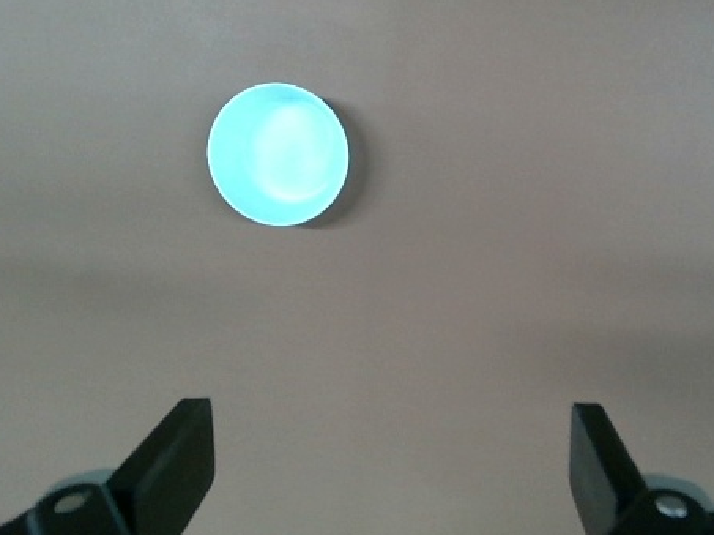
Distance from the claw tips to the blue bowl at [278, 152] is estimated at 42.0 cm.
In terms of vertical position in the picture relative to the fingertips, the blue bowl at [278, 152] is further up.
